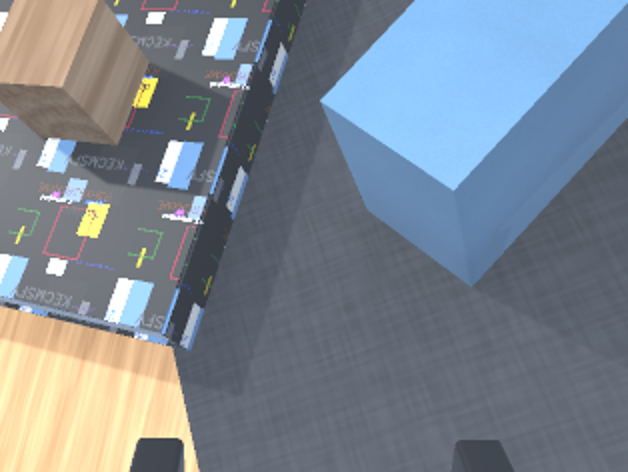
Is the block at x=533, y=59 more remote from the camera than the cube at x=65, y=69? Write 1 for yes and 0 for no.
0
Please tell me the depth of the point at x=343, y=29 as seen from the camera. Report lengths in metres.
It's roughly 0.291 metres from the lens.
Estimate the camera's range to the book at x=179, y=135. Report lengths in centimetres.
26.3 centimetres, roughly.
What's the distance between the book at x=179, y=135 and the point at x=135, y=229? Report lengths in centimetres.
Just about 3.9 centimetres.
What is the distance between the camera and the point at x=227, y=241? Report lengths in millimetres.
Roughly 265 millimetres from the viewpoint.
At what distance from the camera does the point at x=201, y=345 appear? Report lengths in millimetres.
Roughly 250 millimetres.
